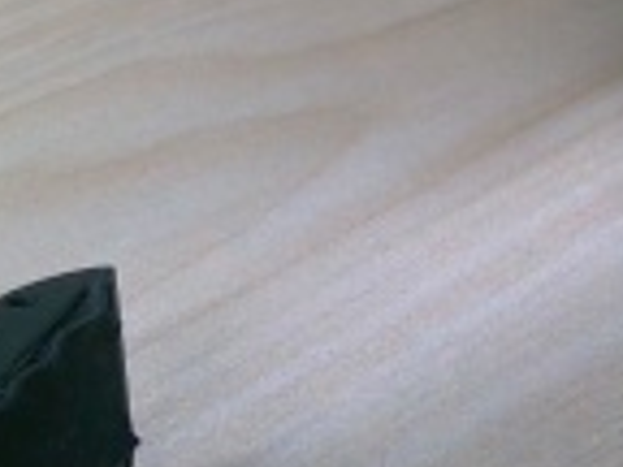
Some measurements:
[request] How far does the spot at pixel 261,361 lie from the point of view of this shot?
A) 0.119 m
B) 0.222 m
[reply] A
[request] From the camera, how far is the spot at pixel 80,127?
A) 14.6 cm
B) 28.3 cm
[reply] A
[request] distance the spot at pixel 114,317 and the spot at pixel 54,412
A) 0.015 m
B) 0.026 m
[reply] A
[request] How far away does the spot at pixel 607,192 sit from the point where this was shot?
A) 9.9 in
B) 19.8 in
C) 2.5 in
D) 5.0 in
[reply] D
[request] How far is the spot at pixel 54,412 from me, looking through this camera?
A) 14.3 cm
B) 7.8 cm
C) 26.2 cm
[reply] B
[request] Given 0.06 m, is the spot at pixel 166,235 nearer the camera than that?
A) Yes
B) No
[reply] B
